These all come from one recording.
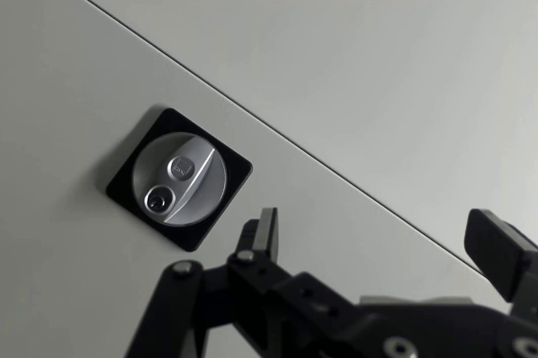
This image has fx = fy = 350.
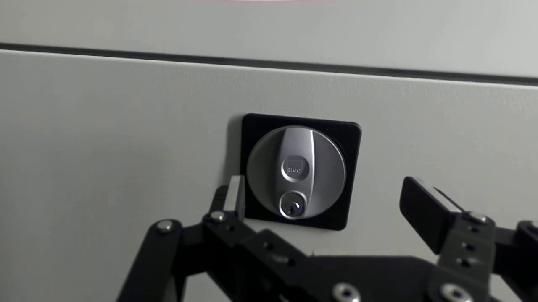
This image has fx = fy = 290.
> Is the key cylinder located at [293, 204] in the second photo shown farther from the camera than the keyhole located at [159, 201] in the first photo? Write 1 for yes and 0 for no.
0
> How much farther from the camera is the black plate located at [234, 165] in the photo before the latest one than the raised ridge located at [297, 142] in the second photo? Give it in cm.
7 cm
